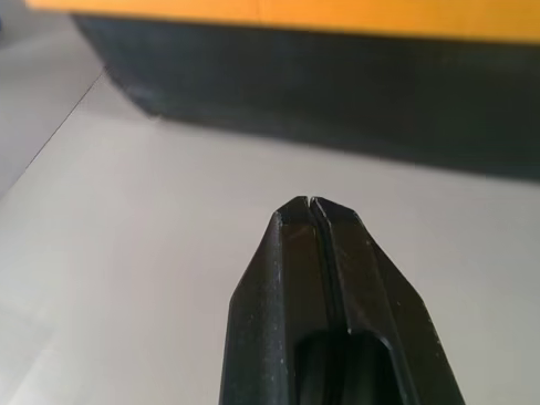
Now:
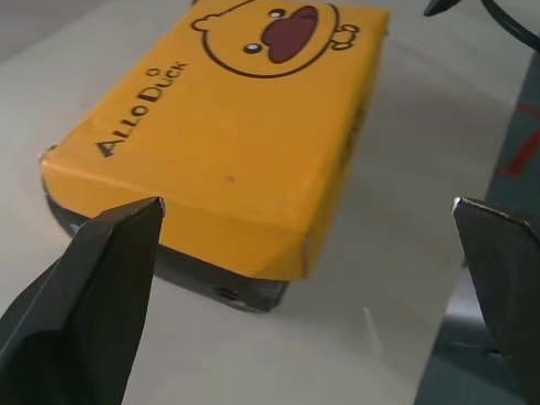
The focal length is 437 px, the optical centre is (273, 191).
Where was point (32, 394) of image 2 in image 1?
on the gripper
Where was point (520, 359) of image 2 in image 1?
on the gripper
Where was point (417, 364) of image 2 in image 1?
out of view
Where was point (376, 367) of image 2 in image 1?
out of view
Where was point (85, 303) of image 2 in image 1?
on the gripper
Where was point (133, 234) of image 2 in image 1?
on the gripper
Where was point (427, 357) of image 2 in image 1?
out of view
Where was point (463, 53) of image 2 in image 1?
out of view
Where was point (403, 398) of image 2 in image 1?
out of view
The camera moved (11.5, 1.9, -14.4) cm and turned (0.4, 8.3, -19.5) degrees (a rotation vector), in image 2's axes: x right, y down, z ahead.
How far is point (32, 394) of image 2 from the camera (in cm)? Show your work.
Same point in image 1: it moves with the camera, so can't triangulate
Depth by eye ≈ 5.8 cm
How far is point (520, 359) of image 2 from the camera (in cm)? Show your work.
Same point in image 1: it moves with the camera, so can't triangulate
Depth by eye ≈ 7.5 cm
